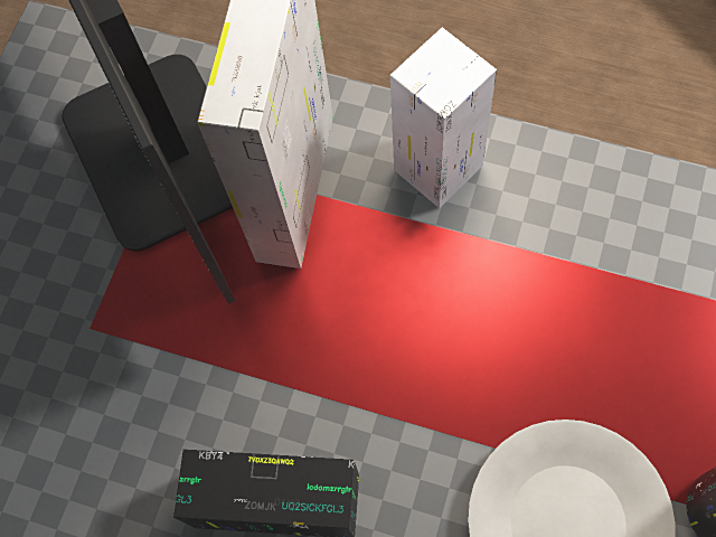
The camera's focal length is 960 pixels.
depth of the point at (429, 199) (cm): 109.2
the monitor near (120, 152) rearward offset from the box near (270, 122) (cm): 30.8
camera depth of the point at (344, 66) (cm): 205.3
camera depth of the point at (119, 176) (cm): 111.3
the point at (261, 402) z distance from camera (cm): 101.9
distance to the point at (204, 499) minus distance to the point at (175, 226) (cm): -19.4
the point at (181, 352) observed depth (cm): 104.2
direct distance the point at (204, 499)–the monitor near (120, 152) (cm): 44.0
